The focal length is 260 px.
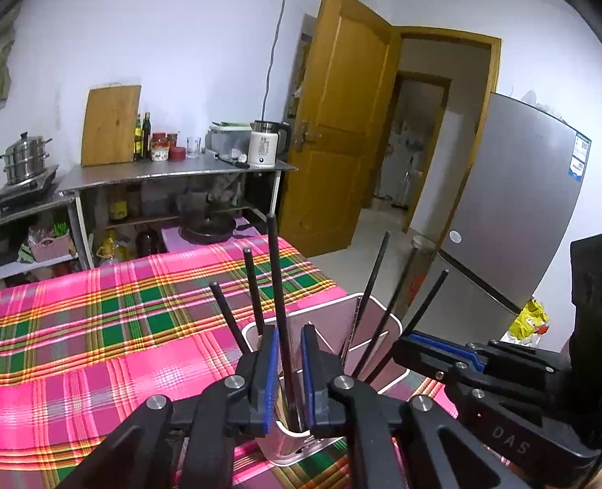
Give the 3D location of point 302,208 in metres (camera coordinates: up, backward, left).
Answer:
(0.240, -1.687, -0.012)

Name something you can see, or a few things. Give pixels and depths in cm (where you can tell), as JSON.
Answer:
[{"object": "grey fridge", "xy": [515, 200]}, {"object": "black chopstick", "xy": [274, 267]}, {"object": "kettle", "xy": [264, 149], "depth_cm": 120.7}, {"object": "wooden door", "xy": [337, 142], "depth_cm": 159.5}, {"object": "pink utensil holder", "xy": [374, 319]}, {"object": "steel shelf", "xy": [179, 171], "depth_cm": 101.1}]

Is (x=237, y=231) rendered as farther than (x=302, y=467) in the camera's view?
Yes

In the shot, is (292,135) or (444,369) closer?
(444,369)

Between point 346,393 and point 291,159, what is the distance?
1.47 m

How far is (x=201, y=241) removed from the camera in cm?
126.7

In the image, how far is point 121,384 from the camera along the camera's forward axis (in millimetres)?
226

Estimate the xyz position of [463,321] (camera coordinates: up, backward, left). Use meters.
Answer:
(-0.333, -0.955, -0.745)

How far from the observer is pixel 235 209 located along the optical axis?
1.56m

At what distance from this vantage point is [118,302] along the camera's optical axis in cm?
34.6

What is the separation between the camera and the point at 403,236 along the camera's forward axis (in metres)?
2.88

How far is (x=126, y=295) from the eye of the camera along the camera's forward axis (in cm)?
36.6

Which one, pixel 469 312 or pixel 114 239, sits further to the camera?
pixel 114 239

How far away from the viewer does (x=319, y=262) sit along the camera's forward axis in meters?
1.97

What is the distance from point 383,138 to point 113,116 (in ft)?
10.05

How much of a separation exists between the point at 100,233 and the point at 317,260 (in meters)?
1.54

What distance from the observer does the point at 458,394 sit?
8.4 centimetres

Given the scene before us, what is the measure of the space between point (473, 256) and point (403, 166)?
3230 millimetres
